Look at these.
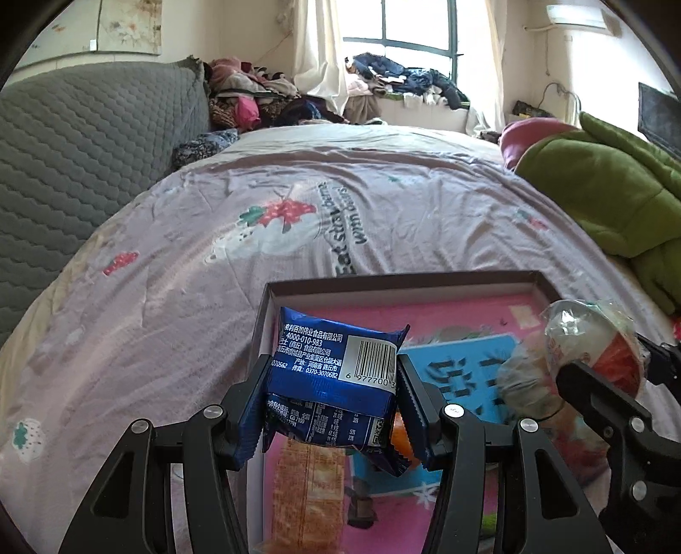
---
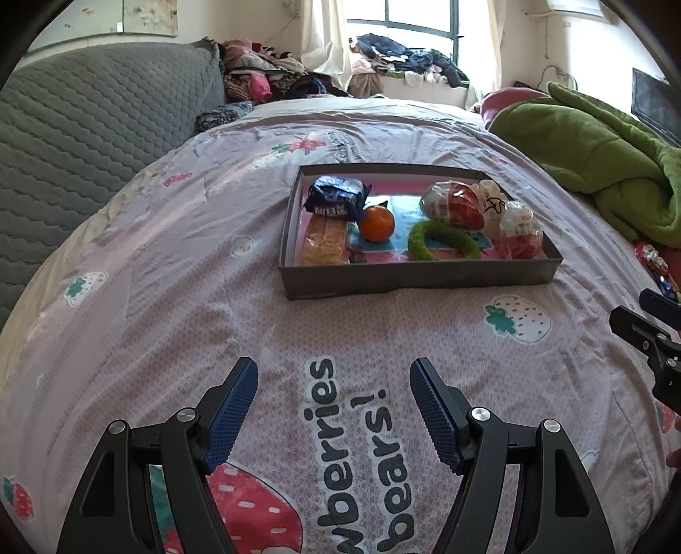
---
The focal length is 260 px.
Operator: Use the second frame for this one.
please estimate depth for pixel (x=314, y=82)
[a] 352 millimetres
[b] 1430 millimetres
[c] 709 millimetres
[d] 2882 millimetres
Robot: [b]
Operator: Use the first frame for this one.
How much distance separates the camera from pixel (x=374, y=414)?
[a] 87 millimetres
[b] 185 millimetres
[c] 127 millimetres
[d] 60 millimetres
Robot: [a]
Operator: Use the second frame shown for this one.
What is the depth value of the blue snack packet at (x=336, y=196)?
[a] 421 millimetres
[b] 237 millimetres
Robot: [b]
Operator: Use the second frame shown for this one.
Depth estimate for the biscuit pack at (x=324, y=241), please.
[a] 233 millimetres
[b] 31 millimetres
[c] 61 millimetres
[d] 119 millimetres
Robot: [a]
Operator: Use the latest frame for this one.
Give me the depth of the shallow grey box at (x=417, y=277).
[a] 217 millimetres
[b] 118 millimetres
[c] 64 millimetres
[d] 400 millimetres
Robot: [a]
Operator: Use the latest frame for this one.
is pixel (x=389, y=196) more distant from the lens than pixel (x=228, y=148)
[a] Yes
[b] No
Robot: [b]
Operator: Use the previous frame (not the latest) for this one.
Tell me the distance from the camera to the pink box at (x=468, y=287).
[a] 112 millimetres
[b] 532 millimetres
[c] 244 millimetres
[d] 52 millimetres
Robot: [c]
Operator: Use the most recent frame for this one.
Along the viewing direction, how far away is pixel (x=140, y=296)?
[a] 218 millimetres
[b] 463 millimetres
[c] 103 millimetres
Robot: [a]
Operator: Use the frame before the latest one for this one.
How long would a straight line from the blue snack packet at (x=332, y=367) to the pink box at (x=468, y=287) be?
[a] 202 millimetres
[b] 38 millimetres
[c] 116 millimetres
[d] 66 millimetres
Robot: [a]
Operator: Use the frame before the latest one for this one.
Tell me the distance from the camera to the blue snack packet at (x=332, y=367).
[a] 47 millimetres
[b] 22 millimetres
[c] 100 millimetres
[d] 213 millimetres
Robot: [c]
